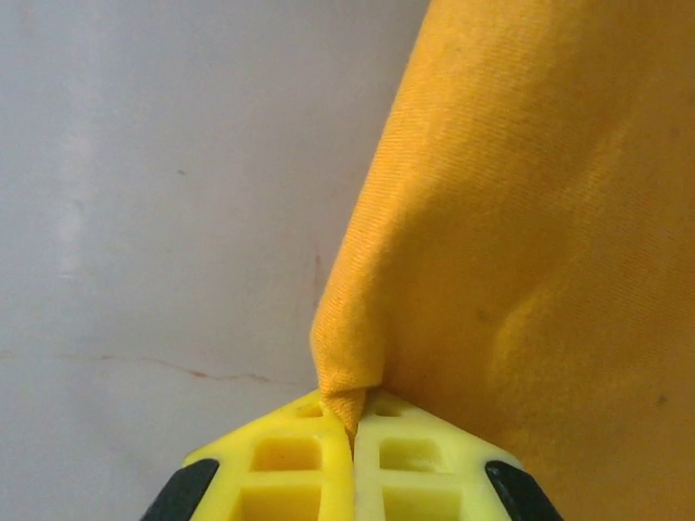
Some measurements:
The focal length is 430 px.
How far from the camera would you say the cloth at pixel [543, 239] is (cm)? 9.1 cm.
depth from camera for the point at [646, 469]
[cm] 11.2 cm.
Tell me how far into the scene the point at [518, 283] sits, measured from the camera. [cm] 9.5 cm.
How far does the camera sit from the point at [670, 492] (cm)? 11.5 cm.
What's the distance from my viewpoint to the point at [48, 464] (cm)? 11.4 cm.
What's the distance to the point at [41, 207] from the camera position (cm)? 9.7 cm.
What's the 3D distance the point at [41, 207] to the cloth at pixel [543, 239] (cm)? 11.3 cm.
Does the point at [164, 386] sit beyond the 20 cm mark from the camera? Return a boolean. False
